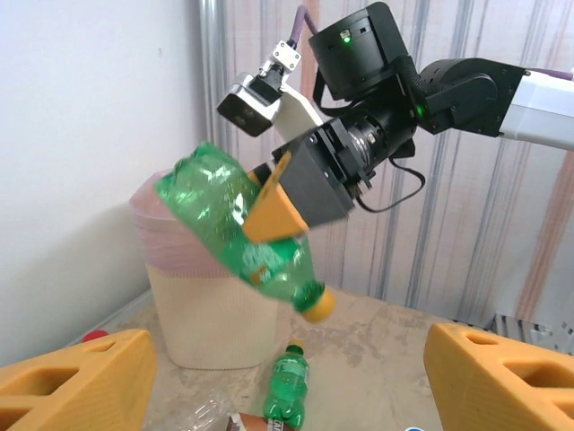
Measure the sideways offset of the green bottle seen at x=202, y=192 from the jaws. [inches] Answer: 2.2 inches left
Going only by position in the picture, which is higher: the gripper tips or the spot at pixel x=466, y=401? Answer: the gripper tips
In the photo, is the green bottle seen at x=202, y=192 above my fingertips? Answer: yes
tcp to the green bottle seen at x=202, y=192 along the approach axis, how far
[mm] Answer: 149 millimetres
